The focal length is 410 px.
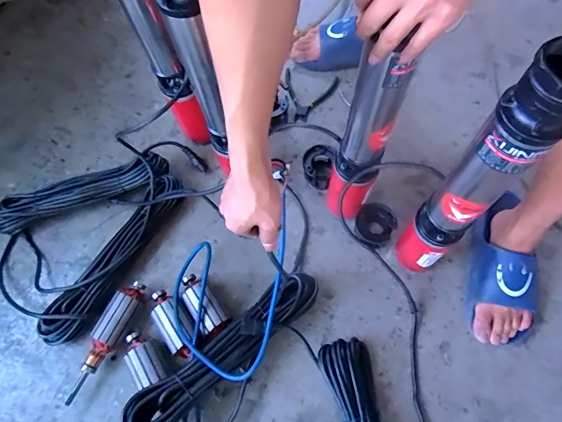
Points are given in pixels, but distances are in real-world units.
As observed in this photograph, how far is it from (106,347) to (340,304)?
407 millimetres

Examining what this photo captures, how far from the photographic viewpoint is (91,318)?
30.07 inches

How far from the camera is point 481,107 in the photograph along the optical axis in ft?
3.009

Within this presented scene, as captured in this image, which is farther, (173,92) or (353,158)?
(173,92)

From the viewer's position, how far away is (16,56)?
1.048 meters

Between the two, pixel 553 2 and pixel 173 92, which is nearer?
pixel 173 92

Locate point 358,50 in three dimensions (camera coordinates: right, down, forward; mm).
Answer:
(186, -384, 931)

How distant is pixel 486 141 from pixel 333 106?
1.901 feet

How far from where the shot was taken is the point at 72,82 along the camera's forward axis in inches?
39.92

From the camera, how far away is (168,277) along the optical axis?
2.622ft

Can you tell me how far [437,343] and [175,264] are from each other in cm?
50.4

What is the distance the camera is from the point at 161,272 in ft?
2.635

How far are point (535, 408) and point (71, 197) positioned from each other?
0.919m

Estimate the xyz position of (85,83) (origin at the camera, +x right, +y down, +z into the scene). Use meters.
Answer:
(-0.483, -0.320, 1.013)

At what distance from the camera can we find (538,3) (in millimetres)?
1014

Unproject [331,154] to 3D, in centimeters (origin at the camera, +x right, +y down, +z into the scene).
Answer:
(10.2, -11.4, 80.5)

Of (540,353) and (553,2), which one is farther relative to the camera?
(553,2)

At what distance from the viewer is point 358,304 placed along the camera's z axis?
0.762m

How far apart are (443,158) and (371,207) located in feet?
0.789

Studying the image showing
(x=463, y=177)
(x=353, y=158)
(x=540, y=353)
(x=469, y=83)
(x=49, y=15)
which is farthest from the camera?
(x=49, y=15)

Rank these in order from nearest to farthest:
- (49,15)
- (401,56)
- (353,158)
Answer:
(401,56)
(353,158)
(49,15)

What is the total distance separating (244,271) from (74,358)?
12.73 inches

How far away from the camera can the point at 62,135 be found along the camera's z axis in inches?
36.89
